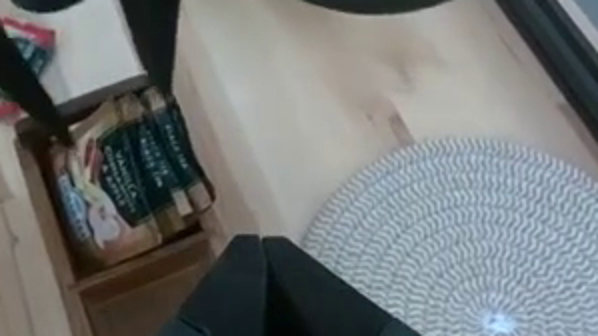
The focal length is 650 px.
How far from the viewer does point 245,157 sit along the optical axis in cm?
36.5

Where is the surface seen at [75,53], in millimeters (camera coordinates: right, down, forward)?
(-137, -70, 381)

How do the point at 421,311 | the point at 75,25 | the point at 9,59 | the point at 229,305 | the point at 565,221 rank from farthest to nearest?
the point at 75,25 → the point at 565,221 → the point at 421,311 → the point at 9,59 → the point at 229,305

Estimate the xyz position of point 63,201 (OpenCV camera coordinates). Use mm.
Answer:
(-113, 16, 299)

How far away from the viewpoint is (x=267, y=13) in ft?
1.335

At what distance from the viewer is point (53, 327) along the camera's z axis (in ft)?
1.034

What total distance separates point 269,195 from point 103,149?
0.351 feet

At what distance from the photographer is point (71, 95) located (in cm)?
36.9

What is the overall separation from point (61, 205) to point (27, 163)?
0.026 m

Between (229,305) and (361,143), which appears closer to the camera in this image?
(229,305)

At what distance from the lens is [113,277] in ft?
0.937

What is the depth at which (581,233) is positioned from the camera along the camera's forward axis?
36.1 cm

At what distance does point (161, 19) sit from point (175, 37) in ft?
0.033

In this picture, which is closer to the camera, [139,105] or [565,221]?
[139,105]

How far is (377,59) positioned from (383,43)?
1.3 cm

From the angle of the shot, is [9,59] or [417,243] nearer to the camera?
[9,59]

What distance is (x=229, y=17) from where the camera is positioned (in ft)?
1.324

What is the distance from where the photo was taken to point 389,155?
14.48 inches

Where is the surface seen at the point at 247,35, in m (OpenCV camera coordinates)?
(-0.033, -0.082, 0.399)

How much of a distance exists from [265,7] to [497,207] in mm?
180

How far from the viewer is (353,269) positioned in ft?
1.115

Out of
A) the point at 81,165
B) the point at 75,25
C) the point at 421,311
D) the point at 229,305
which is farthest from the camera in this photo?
the point at 75,25

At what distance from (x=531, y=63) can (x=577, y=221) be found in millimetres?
102
